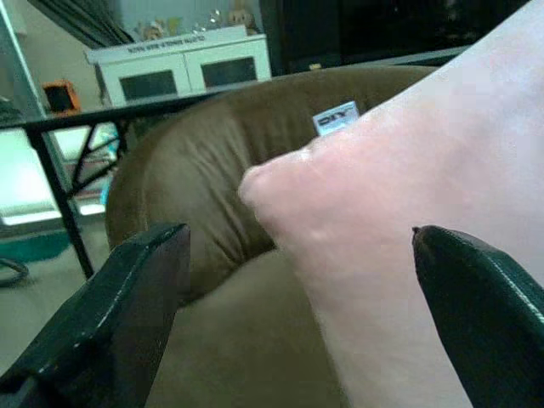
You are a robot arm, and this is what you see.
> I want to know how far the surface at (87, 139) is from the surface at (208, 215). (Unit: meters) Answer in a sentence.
distance from the surface at (87, 139) to the surface at (208, 215) is roughly 0.619 m
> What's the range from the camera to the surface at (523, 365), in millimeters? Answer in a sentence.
In camera coordinates, the surface at (523, 365) has a depth of 62 mm.
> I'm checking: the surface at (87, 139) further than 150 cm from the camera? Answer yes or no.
no
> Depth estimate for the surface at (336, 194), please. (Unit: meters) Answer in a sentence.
Measured from the camera, the surface at (336, 194) is 0.230 m away.
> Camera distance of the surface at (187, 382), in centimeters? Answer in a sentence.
The surface at (187, 382) appears at a camera distance of 43.4 cm.
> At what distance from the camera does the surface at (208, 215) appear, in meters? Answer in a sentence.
The distance between the lens and the surface at (208, 215) is 0.629 m.
